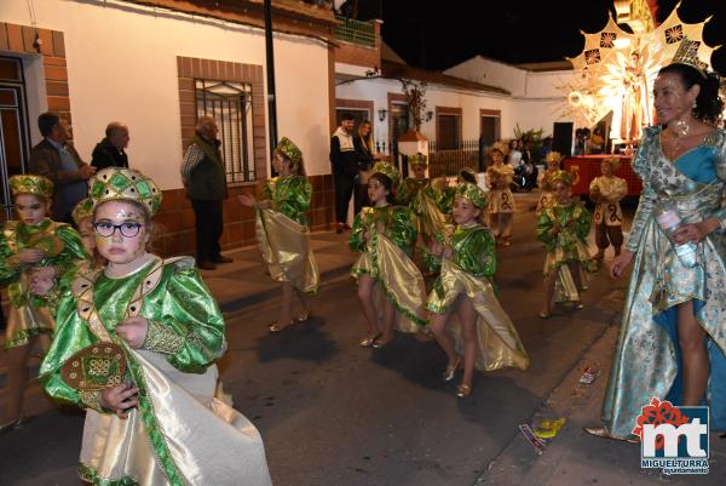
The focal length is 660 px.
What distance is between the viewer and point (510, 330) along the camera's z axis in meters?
5.12

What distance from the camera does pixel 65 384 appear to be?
2.42 metres

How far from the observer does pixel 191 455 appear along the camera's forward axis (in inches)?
95.1

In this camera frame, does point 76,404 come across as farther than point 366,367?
No

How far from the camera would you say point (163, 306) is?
2568 mm

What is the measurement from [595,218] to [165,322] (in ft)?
28.0

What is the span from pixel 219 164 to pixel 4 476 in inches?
246

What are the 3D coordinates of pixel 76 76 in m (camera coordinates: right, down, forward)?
(-3.64, -2.11, 8.45)

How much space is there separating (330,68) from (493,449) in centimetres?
1053

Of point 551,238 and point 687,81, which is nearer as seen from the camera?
point 687,81

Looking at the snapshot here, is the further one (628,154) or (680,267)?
(628,154)

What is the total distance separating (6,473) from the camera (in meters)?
4.00

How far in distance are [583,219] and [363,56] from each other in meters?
10.0

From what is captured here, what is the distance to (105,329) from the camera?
2.54m

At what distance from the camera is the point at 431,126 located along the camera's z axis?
21422mm

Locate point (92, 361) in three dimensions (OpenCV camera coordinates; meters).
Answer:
(-0.91, 0.40, 2.24)

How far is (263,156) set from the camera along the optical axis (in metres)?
11.7

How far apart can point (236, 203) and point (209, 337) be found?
8745mm

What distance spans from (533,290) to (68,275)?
6056 mm

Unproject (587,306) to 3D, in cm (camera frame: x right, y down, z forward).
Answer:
(261, 73, 771)

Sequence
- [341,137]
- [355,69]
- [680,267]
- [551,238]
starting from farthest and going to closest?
[355,69]
[341,137]
[551,238]
[680,267]

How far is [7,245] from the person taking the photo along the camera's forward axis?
14.1 feet

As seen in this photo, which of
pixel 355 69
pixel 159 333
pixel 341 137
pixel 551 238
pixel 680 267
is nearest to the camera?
pixel 159 333
